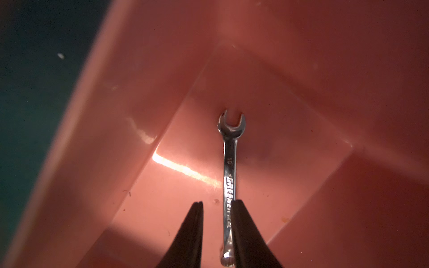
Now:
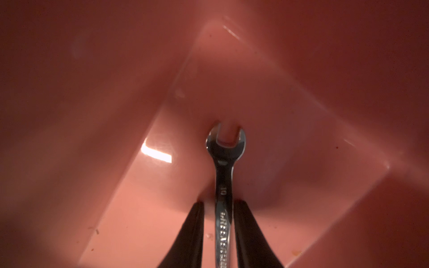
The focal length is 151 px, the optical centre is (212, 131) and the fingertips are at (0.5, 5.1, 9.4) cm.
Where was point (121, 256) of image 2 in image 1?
[147, 217]
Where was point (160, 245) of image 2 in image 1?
[178, 209]
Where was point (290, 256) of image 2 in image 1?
[280, 222]
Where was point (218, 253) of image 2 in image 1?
[226, 213]
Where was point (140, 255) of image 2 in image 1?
[161, 216]
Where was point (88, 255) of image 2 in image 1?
[120, 214]
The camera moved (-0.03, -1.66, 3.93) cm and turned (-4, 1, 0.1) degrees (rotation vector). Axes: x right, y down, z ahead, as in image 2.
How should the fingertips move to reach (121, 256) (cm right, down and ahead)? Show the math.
Match in image 1: (147, 217)
Lens distortion: small
Corrected for the turn = (147, 217) rotated by (4, -1, -0.1) degrees = (146, 204)
Parallax in y = 204 - 256 = -52 px
Pixels from centre = 204 - 131 = 73 px
Depth = (focal length * move down - pixels from centre * move ahead) / parallax = (151 * (-1.66) - 73 * 3.93) / (-52) = (-250.66 - 286.89) / (-52) = -537.55 / (-52) = 10.3 cm
Right of the camera ≈ -6.3 cm
Down from the camera ≈ 8.1 cm
From the fingertips = (right, down, depth) - fingertips = (-6.3, 8.1, 10.3) - (0.5, 5.1, 9.4) = (-6.8, 3.0, 0.9) cm
Would the fingertips close on that exact spot? no
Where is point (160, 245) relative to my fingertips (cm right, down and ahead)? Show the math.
Match in image 1: (178, 209)
Lens distortion: small
Corrected for the turn = (178, 209) rotated by (4, -1, -0.1) degrees = (176, 196)
Parallax in y = 196 - 245 = -49 px
Pixels from centre = 196 - 131 = 65 px
Depth = (focal length * move down - pixels from centre * move ahead) / parallax = (151 * (-1.66) - 65 * 3.93) / (-49) = (-250.66 - 255.45) / (-49) = -506.11 / (-49) = 10.3 cm
Right of the camera ≈ -3.6 cm
Down from the camera ≈ 7.3 cm
From the fingertips = (right, down, depth) - fingertips = (-3.6, 7.3, 10.3) - (0.5, 5.1, 9.4) = (-4.1, 2.2, 0.9) cm
Would the fingertips close on that exact spot? no
